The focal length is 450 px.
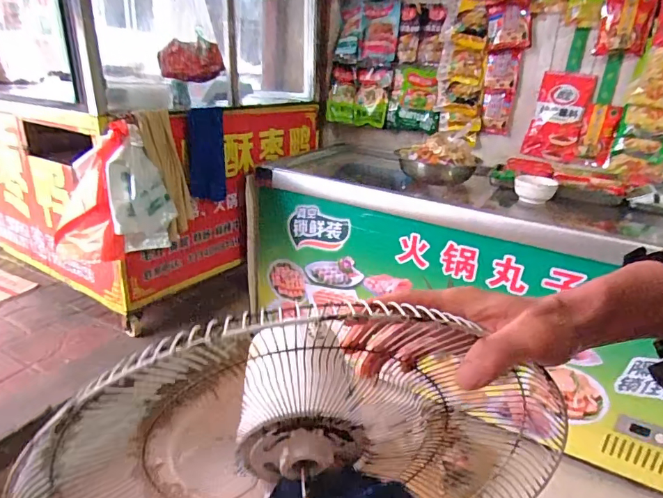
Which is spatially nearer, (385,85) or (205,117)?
(205,117)

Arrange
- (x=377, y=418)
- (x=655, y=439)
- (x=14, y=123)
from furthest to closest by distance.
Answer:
(x=14, y=123), (x=655, y=439), (x=377, y=418)

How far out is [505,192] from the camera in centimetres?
166.6

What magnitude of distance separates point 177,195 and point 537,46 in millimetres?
1442

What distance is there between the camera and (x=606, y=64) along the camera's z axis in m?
1.601

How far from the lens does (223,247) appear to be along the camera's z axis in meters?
1.785

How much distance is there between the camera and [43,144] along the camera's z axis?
1490 mm

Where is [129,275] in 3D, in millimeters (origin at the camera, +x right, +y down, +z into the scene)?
(-681, 90, 1505)

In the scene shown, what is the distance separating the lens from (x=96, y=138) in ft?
4.224

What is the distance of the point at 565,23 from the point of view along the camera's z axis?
5.273 ft

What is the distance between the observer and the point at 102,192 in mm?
1291

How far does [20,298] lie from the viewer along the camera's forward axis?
1.784 metres

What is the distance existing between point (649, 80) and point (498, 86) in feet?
1.637

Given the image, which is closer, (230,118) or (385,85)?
(230,118)

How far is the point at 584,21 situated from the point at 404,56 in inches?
26.09

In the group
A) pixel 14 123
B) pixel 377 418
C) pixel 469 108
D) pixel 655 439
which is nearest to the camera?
pixel 377 418

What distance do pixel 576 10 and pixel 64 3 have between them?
1628 millimetres

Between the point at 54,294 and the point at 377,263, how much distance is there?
4.540 feet

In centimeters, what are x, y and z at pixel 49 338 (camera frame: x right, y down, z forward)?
(-97.2, 30.9, 154.3)

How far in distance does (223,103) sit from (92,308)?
0.962 metres

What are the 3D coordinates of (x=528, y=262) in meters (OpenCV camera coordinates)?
(0.603, 0.042, 1.369)

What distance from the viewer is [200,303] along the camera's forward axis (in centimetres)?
174.0
